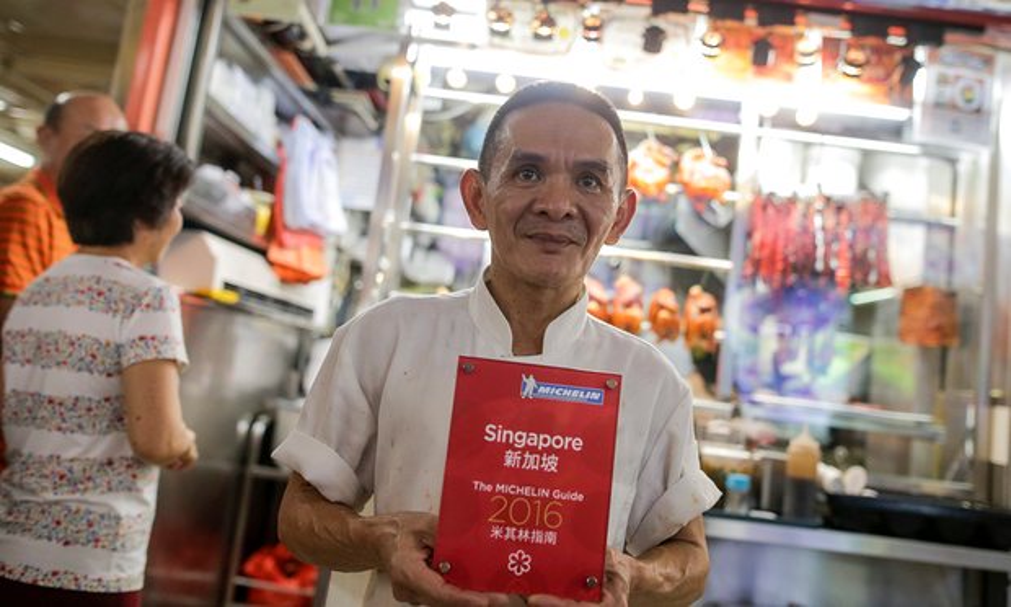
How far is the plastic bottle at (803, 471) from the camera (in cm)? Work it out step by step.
Edges: (803, 429), (800, 524)
Actual span ≈ 37.2 cm
Span in pixels = √((803 - 800)² + (524 - 429)²) = 95 px
Focal length ≈ 740 px
Distance from the camera = focal length × actual span / span in pixels = 740 × 37.2 / 95 = 289.8 cm
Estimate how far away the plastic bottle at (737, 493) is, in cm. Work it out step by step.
Edges: (738, 472), (737, 514)
Actual span ≈ 16.8 cm
Span in pixels = √((738 - 737)² + (514 - 472)²) = 42 px
Distance from the camera = focal length × actual span / span in pixels = 740 × 16.8 / 42 = 296.0 cm
